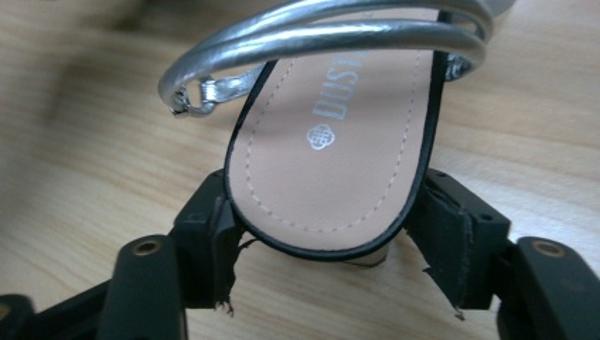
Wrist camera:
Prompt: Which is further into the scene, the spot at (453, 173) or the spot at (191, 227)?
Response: the spot at (453, 173)

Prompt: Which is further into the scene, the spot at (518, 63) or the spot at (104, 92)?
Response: the spot at (104, 92)

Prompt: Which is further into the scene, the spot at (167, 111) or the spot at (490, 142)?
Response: the spot at (167, 111)

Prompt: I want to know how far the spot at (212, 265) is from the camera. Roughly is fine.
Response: 69 millimeters

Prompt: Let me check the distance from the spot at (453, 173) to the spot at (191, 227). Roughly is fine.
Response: 102 millimeters

